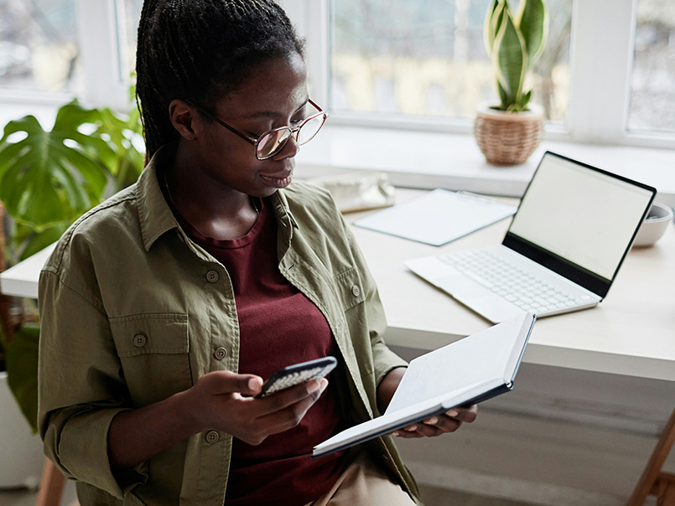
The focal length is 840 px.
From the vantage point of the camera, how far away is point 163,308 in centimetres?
103

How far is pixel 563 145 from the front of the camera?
2164 mm

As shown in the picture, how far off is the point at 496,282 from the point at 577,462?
31.4 inches

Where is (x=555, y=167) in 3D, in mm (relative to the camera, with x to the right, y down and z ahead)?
(395, -154, 1533)

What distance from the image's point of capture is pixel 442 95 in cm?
227

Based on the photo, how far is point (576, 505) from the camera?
1.91 m

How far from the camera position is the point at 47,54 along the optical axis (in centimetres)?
255

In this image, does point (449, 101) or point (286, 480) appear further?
point (449, 101)

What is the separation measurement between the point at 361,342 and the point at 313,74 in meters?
1.26

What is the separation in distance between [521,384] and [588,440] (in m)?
0.20

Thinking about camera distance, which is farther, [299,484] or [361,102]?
[361,102]

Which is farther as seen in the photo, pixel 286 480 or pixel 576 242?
pixel 576 242

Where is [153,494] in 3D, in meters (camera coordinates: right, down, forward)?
(-0.24, 0.31, 1.09)

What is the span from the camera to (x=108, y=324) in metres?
1.02

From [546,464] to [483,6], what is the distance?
1146 millimetres

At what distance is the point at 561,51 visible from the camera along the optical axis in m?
2.12

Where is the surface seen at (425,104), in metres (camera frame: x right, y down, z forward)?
(0.24, -0.40, 2.29)

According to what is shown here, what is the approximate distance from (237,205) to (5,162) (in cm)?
70

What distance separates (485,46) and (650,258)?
841 millimetres

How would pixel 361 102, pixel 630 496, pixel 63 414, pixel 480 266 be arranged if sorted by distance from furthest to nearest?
1. pixel 361 102
2. pixel 630 496
3. pixel 480 266
4. pixel 63 414

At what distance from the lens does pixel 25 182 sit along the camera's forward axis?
157 centimetres

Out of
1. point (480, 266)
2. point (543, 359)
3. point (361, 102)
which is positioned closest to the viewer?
point (543, 359)

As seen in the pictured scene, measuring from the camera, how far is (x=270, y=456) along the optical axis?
1.10m
